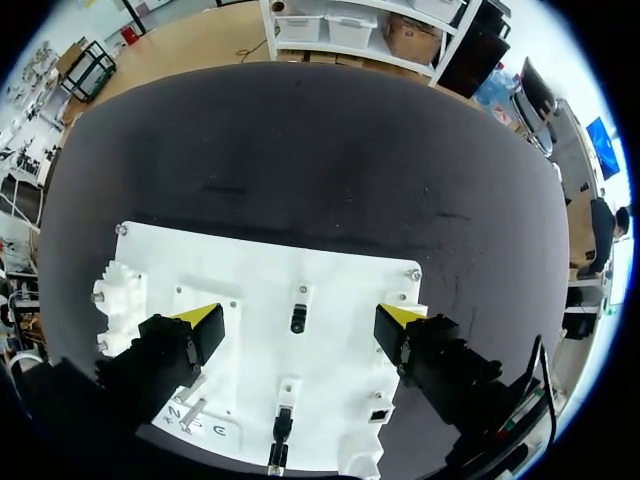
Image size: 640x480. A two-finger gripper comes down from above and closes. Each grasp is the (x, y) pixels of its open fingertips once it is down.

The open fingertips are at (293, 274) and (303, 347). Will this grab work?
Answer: Yes

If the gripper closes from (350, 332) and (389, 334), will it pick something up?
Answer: No

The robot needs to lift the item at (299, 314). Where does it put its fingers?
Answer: [[278, 307], [321, 316]]

